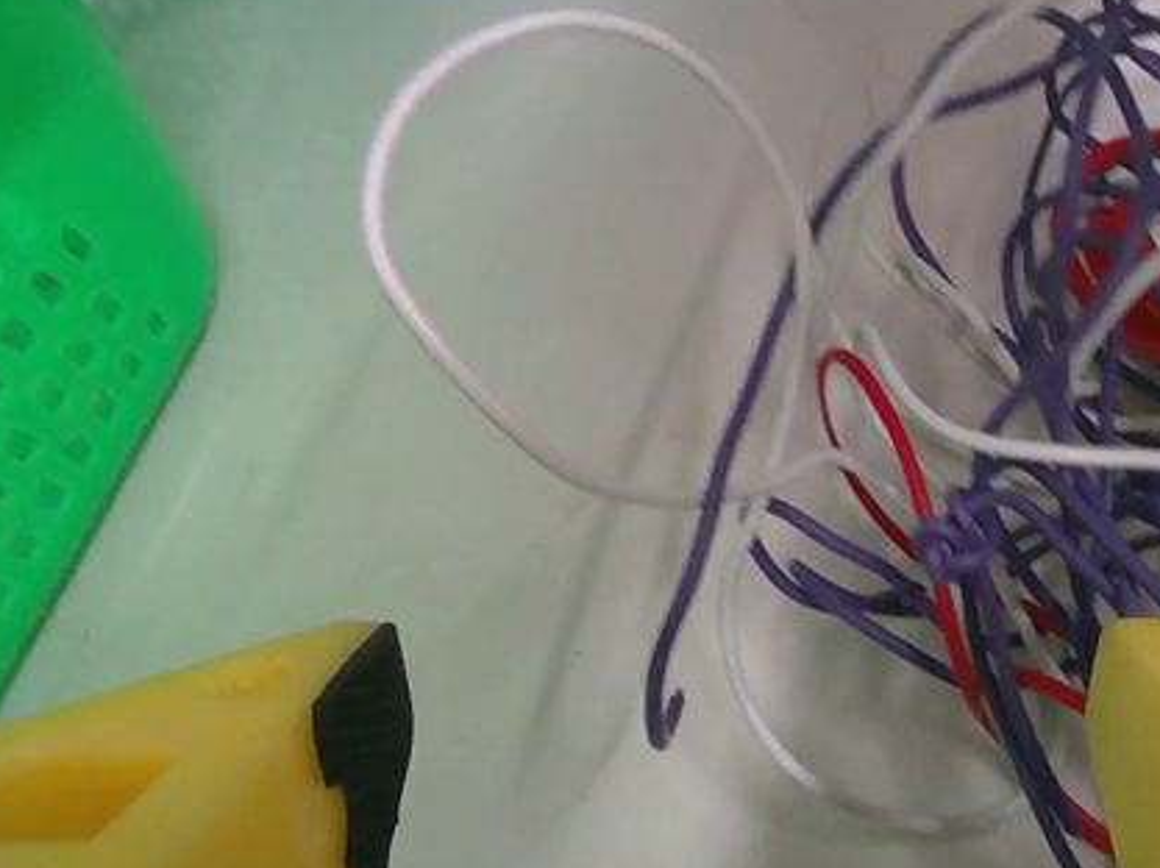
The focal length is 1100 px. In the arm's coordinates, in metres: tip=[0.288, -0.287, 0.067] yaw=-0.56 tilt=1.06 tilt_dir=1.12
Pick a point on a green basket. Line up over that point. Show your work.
Green basket: pixel (23, 257)
Where the gripper would land: (831, 782)
Error right in the image ≈ -0.092 m
Error up in the image ≈ 0.056 m
Image right, in the arm's axes = (cos(yaw), sin(yaw)) = (cos(-0.56), sin(-0.56)) = (0.847, -0.531)
Image up, in the arm's axes = (-sin(yaw), cos(yaw)) = (0.531, 0.847)
Move = error right × image right + error up × image up = -0.092 × (0.847, -0.531) + 0.056 × (0.531, 0.847) = (-0.048, 0.096) m
Target = tip + move = (0.288, -0.287) + (-0.048, 0.096) = (0.240, -0.191) m
Distance to move = √((-0.048)² + 0.096²) = 0.107 m
Already lined up (within 0.02 m)? 0.107 ≥ 0.02, so no
